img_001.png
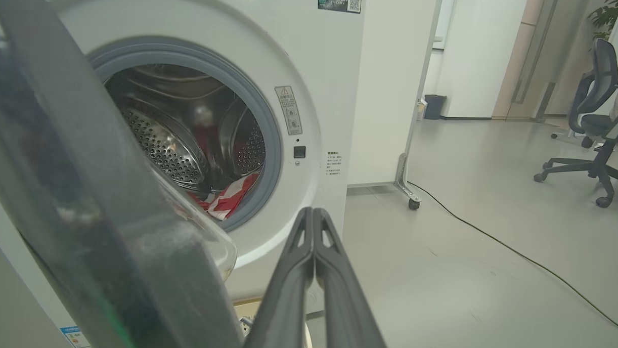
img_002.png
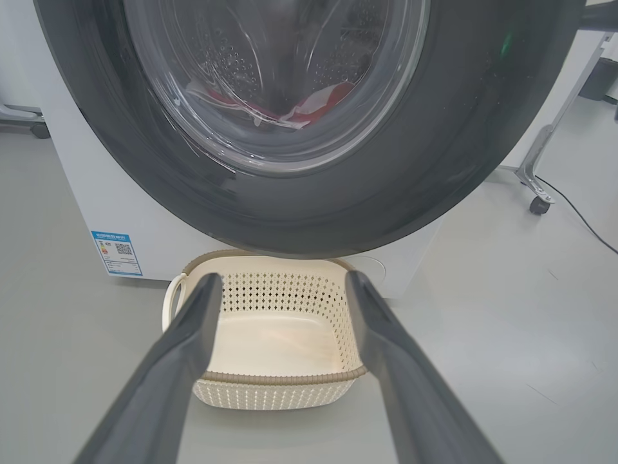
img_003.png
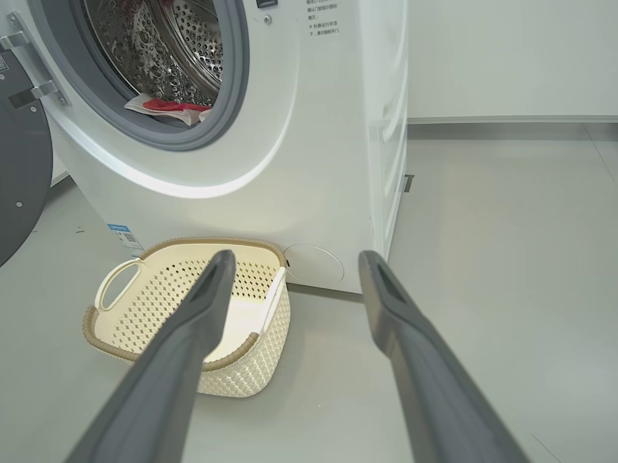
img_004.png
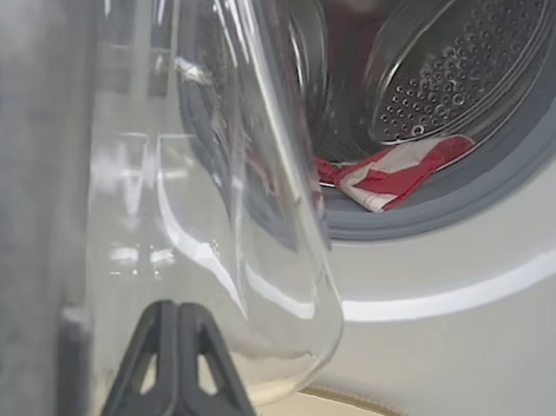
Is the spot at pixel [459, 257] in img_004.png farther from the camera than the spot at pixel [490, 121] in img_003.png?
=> No
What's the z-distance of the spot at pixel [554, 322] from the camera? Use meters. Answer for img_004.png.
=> 0.512 meters
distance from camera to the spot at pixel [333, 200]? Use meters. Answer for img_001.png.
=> 0.458 meters
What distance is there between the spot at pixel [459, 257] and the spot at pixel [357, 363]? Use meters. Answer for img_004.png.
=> 0.139 meters
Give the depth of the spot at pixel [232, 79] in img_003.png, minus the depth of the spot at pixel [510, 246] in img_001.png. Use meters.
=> -0.508 meters
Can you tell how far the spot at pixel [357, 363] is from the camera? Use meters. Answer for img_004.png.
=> 0.556 meters
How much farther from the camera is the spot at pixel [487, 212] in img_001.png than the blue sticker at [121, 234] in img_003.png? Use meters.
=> 0.465 meters
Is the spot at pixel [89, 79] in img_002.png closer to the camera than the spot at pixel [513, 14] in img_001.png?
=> Yes
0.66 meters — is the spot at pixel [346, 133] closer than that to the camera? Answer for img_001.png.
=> Yes
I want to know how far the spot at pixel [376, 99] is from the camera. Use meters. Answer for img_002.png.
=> 0.375 meters
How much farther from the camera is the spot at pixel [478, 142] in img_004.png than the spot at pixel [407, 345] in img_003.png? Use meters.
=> 0.407 meters
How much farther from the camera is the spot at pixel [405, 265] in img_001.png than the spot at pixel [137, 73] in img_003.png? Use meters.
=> 0.248 meters
